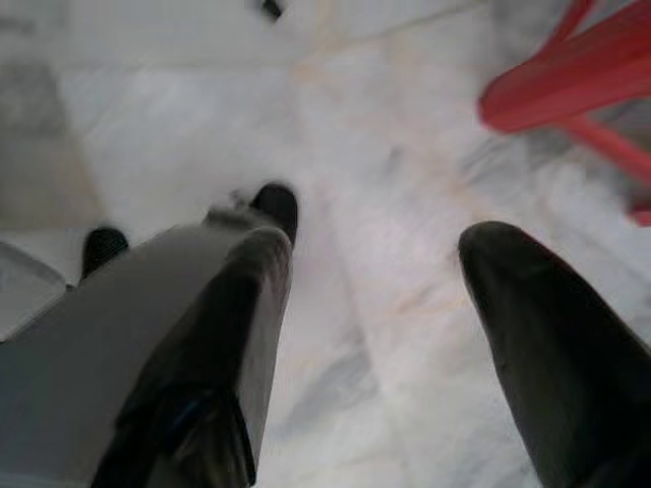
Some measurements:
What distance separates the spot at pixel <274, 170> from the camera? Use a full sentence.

The z-distance from the camera to the spot at pixel <274, 170> is 62.2 centimeters.

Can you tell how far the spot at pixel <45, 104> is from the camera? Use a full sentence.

Measured from the camera, the spot at pixel <45, 104> is 60.1 centimeters away.

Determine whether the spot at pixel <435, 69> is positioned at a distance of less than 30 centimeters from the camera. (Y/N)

N.

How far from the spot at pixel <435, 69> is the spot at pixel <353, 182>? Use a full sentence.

A string stretched from the spot at pixel <353, 182> to the spot at pixel <435, 69> would measure 20.1 centimeters.

